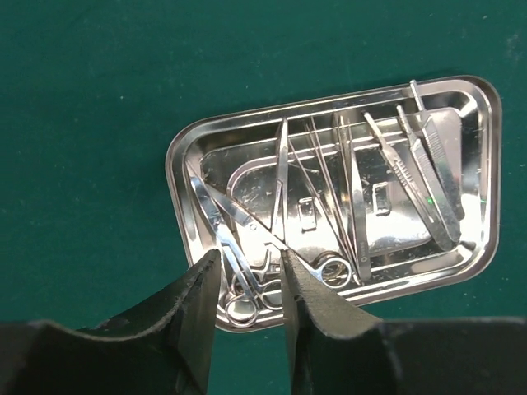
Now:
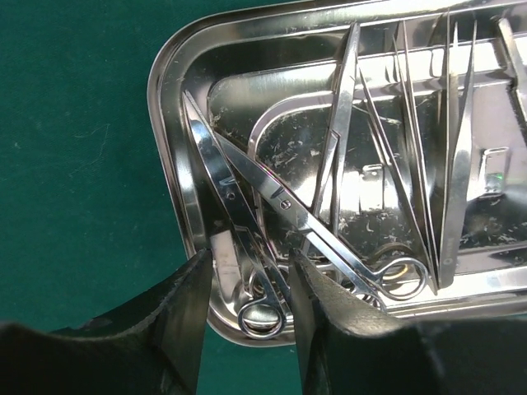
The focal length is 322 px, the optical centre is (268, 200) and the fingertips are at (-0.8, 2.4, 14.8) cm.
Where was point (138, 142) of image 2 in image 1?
[157, 192]
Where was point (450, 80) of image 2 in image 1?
[343, 145]
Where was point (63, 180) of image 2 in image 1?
[106, 220]
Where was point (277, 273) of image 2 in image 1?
[251, 276]
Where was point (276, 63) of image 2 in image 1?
[241, 142]
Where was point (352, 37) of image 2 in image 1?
[284, 125]
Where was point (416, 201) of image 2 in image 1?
[334, 219]
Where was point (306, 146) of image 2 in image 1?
[263, 189]
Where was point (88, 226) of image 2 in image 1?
[120, 251]
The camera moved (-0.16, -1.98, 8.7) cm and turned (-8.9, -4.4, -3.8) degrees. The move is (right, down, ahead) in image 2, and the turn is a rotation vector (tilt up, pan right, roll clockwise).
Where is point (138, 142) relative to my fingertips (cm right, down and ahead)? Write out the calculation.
Match in image 1: (157, 192)
Lens distortion: small
Without the rotation = (157, 192) rotated by (8.9, 4.4, 3.8) degrees = (185, 136)
Disparity in x = 185 - 138 = 47 px
Pixels from centre = 185 - 268 = -83 px
Depth = (focal length * move right - pixels from centre * move ahead) / disparity = (322 * (-0.16) - (-83) * 8.7) / 47 = (-51.52 - (-722.1)) / 47 = 670.58 / 47 = 14.3 cm
Right of the camera = (x - centre x) * depth / focal length = (138 - 268) * 14.3 / 322 = -5.8 cm
Down from the camera = (y - centre y) * depth / focal length = (142 - 200) * 14.3 / 322 = -2.6 cm
Offset = (right, down, depth) - fingertips = (-5.8, -2.6, 14.3) - (-0.8, 2.4, 14.8) = (-5.0, -5.0, -0.5) cm
Between the fingers? no
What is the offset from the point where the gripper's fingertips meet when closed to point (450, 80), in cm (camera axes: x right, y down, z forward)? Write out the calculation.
Match in image 1: (343, 145)
Lens distortion: small
Without the rotation = (343, 145) rotated by (8.9, 4.4, 3.8) degrees = (379, 96)
Disparity in x = 379 - 450 = -71 px
Pixels from centre = 379 - 268 = 111 px
Depth = (focal length * move right - pixels from centre * move ahead) / disparity = (322 * (-0.16) - 111 * 8.7) / (-71) = (-51.52 - 965.7) / (-71) = -1017.22 / (-71) = 14.3 cm
Right of the camera = (x - centre x) * depth / focal length = (450 - 268) * 14.3 / 322 = 8.1 cm
Down from the camera = (y - centre y) * depth / focal length = (80 - 200) * 14.3 / 322 = -5.3 cm
Offset = (right, down, depth) - fingertips = (8.1, -5.3, 14.3) - (-0.8, 2.4, 14.8) = (8.9, -7.7, -0.5) cm
Between the fingers? no
